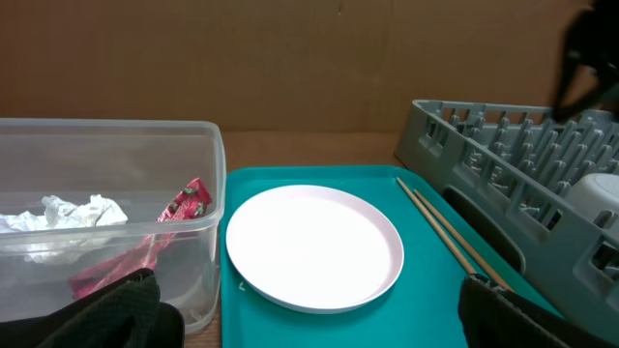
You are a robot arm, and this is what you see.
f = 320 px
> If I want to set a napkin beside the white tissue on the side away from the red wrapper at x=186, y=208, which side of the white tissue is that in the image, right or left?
left
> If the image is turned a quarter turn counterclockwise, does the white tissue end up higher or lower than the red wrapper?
lower
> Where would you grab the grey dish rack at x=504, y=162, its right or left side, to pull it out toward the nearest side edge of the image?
right
